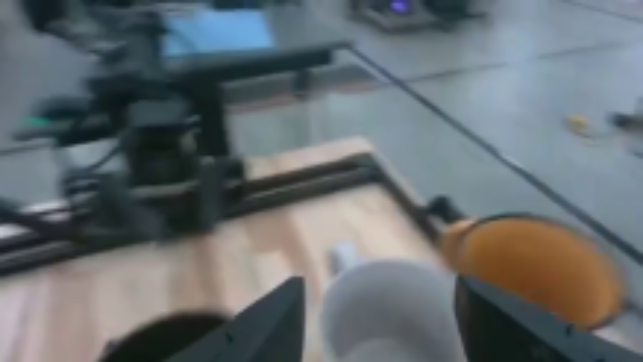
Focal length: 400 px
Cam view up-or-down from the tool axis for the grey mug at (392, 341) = down
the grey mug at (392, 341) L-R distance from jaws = 3.1 centimetres to the right
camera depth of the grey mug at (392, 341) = 33.8 centimetres
